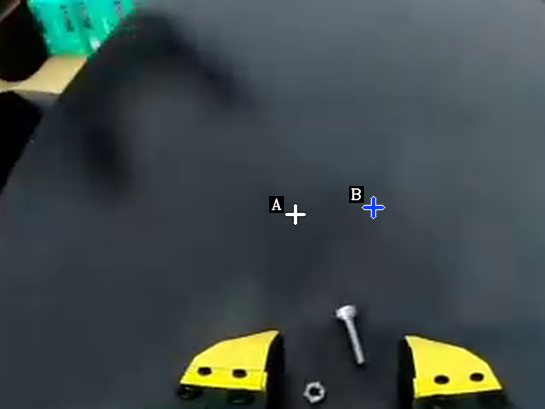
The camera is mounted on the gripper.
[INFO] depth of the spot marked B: 16.5 centimetres
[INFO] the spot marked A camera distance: 16.6 centimetres
